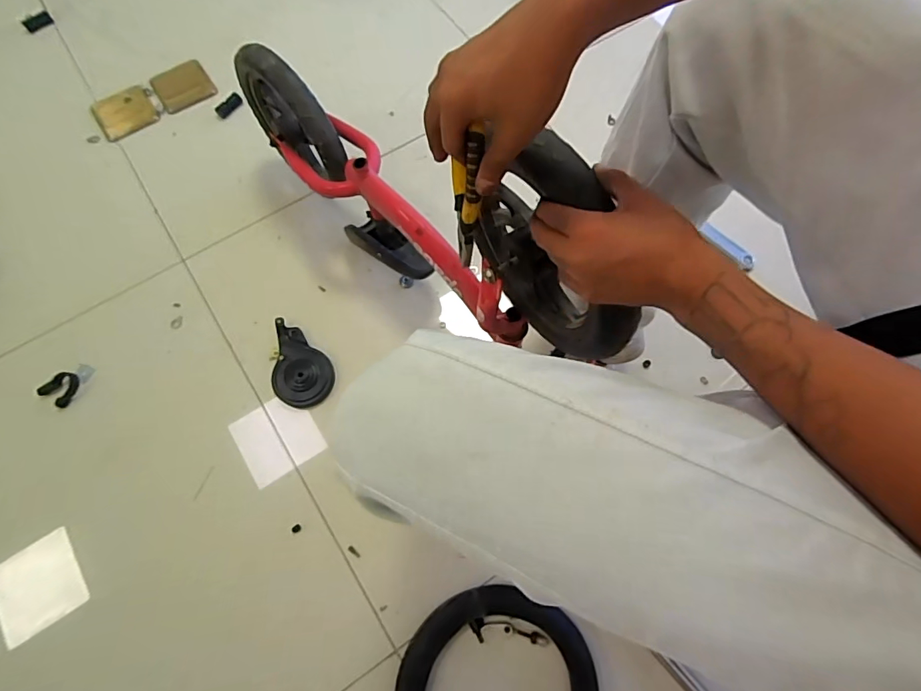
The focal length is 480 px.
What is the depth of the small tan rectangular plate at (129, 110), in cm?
104.7
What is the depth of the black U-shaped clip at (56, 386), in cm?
84.1
